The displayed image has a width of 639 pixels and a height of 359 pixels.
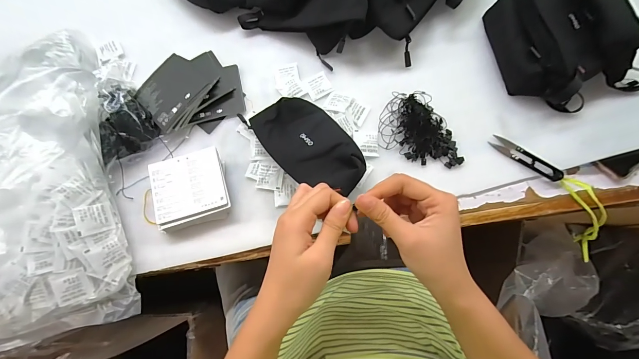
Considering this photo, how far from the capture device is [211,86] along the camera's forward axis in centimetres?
45.7

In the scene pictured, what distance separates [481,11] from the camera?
491 mm

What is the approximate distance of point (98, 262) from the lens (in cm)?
38.4

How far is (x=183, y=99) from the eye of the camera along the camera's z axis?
0.444 metres

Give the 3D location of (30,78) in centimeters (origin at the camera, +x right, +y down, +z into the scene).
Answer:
(-43.7, -15.2, 43.5)

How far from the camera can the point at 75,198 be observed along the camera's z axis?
1.275ft

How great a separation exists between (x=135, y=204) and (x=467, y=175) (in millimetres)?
500

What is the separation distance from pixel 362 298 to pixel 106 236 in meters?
0.362

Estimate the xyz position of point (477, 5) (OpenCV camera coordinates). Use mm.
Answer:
(272, -300, 495)

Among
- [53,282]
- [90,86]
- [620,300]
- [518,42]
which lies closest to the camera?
[53,282]

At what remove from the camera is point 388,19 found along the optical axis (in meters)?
0.435

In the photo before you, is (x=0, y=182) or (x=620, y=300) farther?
(x=620, y=300)

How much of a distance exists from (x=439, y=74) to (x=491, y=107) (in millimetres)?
95

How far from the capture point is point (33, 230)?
1.211 feet

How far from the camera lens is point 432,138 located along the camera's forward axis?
0.420 metres

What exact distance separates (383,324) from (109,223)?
39.3 cm

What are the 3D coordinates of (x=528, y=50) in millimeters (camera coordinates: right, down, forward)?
(306, -188, 421)

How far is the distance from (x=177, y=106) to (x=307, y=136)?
21.4cm

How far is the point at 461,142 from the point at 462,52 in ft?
0.536

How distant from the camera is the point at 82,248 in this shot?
0.379 m

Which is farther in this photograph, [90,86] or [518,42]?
[90,86]

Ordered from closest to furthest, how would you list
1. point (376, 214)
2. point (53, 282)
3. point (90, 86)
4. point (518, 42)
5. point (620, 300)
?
point (376, 214) → point (53, 282) → point (518, 42) → point (90, 86) → point (620, 300)

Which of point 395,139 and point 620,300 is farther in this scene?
point 620,300
